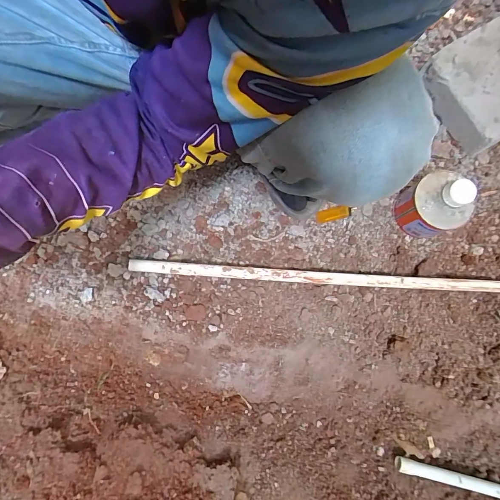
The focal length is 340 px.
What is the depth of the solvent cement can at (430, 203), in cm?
58.7
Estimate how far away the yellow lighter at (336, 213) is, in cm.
63.3
